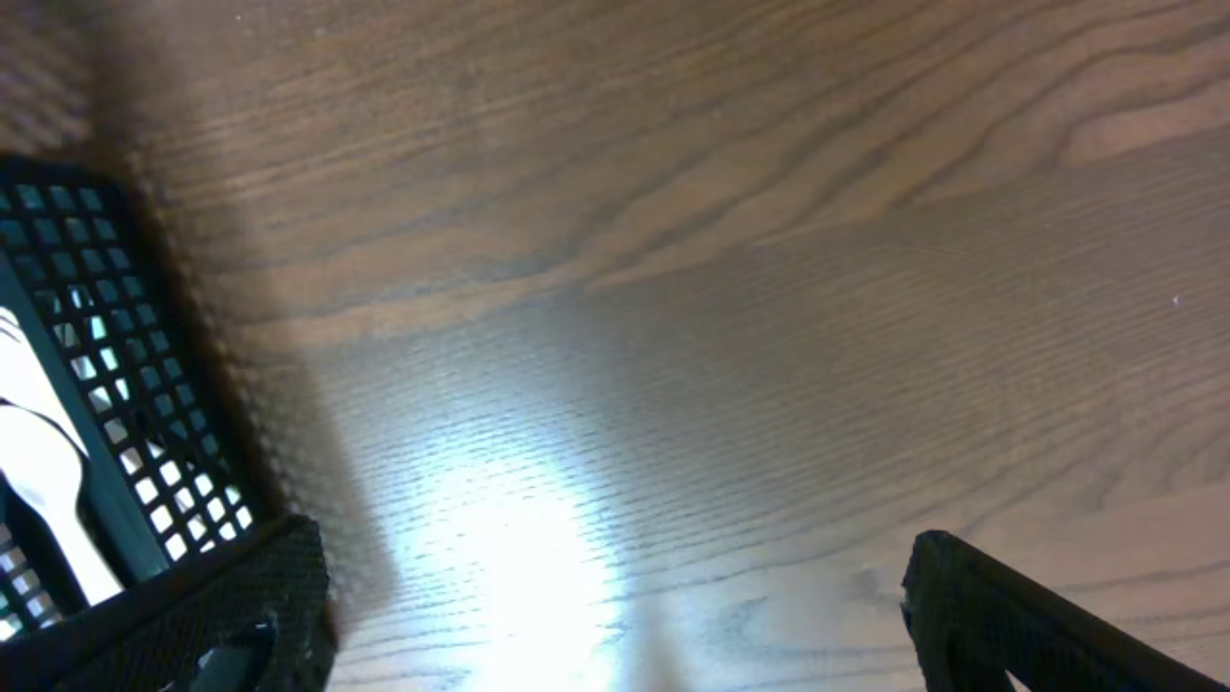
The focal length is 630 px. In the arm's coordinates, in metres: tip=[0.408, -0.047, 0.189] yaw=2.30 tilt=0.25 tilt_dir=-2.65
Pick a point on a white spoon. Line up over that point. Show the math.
White spoon: pixel (41, 462)
Going straight down, the gripper lands at: (585, 337)
Gap right in the picture ≈ -0.252 m
Gap up in the picture ≈ -0.057 m
Picture right, in the arm's axes = (cos(yaw), sin(yaw)) = (cos(2.30), sin(2.30)) = (-0.666, 0.746)
Picture up, in the arm's axes = (-sin(yaw), cos(yaw)) = (-0.746, -0.666)
Move = gap right × picture right + gap up × picture up = -0.252 × (-0.666, 0.746) + (-0.057) × (-0.746, -0.666) = (0.210, -0.150) m
Target = tip + move = (0.408, -0.047) + (0.210, -0.150) = (0.618, -0.197) m
Length of the move = √(0.210² + (-0.150)²) = 0.258 m
Lined up already (within 0.02 m)? 0.258 ≥ 0.02, so no
